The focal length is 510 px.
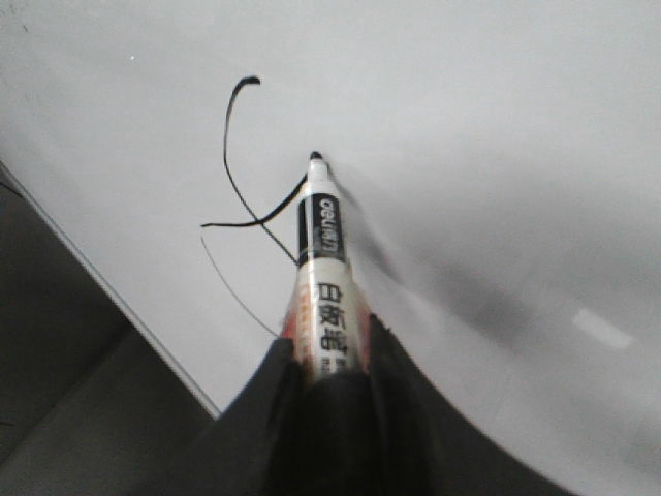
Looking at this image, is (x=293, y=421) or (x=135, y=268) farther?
(x=135, y=268)

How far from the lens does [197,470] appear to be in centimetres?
6.6

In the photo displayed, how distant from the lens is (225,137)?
0.23 m

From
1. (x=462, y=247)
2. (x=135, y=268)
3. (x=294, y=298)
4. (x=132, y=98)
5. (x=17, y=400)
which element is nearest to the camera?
(x=294, y=298)

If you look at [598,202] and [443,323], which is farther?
[443,323]

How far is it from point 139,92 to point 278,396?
234 millimetres

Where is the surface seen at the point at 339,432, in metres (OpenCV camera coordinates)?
(0.002, 0.031, 0.080)

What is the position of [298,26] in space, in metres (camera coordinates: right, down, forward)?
(-0.009, -0.070, 0.171)

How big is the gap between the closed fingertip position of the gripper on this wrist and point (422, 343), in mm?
84

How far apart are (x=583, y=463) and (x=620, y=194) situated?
91mm

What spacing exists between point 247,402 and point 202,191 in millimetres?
200

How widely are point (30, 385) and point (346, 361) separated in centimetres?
121.8

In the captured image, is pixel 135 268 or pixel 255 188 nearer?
pixel 255 188

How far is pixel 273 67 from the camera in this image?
189mm

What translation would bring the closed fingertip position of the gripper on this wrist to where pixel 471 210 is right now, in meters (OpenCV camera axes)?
(0.040, -0.040, 0.036)

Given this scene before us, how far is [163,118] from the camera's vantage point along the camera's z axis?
0.27 m

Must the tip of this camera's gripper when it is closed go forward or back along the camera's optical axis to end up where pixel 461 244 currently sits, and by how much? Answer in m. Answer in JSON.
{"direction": "forward", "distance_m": 0.045}

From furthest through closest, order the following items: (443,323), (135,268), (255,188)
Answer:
(135,268) → (255,188) → (443,323)

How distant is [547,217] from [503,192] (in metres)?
0.01

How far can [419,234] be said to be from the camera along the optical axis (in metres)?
0.17

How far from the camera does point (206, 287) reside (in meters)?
0.32

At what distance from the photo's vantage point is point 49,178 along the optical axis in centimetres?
47.5

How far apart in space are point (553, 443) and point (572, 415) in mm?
16

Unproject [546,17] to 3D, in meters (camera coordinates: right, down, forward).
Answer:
(0.050, -0.050, 0.116)

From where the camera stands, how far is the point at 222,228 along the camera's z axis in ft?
0.89

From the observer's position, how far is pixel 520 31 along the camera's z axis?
12.2 centimetres

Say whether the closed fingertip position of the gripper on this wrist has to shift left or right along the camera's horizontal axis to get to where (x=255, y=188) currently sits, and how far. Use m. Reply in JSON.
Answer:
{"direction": "left", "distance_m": 0.036}
